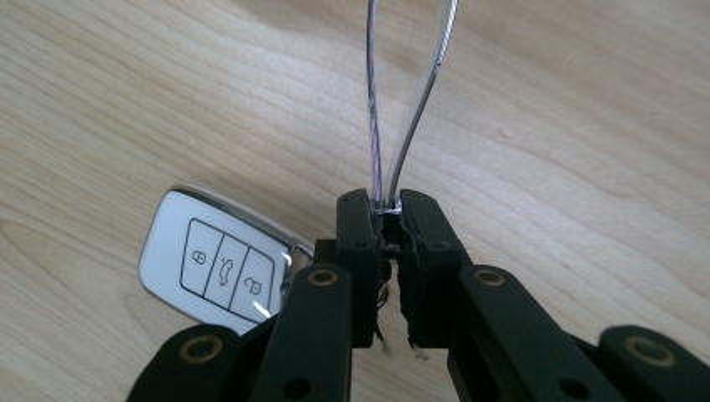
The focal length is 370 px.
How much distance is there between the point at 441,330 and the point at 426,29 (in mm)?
112

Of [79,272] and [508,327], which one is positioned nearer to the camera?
[508,327]

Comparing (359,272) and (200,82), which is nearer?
(359,272)

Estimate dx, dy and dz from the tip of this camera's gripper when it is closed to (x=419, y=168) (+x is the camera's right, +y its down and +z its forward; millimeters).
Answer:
(16, -19, 26)

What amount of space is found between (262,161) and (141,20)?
7.5 centimetres

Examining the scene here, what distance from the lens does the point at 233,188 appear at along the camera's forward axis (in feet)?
0.46

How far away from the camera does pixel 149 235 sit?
0.398 ft

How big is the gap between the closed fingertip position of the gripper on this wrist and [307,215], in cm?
3.7

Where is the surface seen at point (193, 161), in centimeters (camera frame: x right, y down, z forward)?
(-6.2, -1.5, 14.0)

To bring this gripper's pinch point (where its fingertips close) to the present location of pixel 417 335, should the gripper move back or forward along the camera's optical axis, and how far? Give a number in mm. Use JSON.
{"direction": "back", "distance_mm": 30}

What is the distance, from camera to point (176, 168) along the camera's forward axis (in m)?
0.14

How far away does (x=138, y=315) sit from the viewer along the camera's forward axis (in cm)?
13.8

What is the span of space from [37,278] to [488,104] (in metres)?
0.18

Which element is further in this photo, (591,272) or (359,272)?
(591,272)

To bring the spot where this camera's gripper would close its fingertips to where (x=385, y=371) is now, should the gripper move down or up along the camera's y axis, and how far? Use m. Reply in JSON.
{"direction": "down", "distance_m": 0.056}

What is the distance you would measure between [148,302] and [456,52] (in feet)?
0.50

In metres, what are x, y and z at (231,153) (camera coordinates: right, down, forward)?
(-0.047, -0.018, 0.140)

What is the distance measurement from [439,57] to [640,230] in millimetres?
100

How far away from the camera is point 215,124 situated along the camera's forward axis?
0.14 meters

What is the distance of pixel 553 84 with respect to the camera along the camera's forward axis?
13.8 centimetres

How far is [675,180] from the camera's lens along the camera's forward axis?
136 mm

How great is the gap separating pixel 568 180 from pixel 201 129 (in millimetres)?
141

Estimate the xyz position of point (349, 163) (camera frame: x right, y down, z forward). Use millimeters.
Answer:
(-2, -14, 139)

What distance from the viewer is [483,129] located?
0.453 feet

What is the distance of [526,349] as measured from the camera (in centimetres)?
5.5
